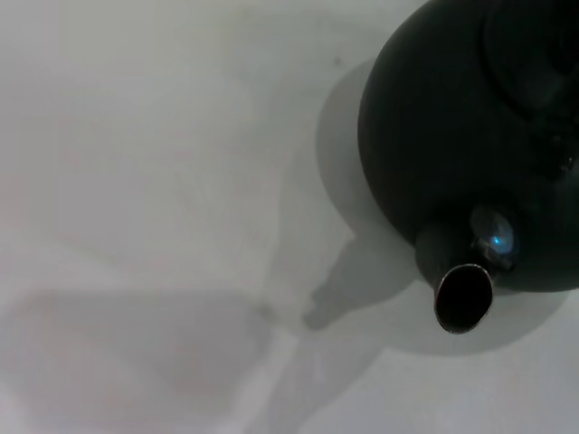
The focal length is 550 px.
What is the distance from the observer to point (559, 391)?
206 mm

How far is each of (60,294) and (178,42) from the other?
0.123m

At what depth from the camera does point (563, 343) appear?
0.697 feet

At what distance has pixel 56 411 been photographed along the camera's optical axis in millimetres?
196

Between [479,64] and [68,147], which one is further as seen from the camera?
[68,147]

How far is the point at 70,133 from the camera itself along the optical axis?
23.8 centimetres

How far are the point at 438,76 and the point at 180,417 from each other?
144mm

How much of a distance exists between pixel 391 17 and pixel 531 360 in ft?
0.533

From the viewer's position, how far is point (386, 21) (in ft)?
0.854

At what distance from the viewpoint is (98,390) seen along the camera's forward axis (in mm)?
199

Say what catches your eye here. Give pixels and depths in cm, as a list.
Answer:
- teapot (479, 136): 15.6 cm

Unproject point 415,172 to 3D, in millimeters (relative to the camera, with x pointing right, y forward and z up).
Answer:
(40, 168, 14)

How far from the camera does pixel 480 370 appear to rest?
208 mm

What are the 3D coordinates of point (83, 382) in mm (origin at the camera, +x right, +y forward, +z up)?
(-72, 200, -59)

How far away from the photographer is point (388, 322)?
212mm

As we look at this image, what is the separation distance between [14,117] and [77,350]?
0.350ft
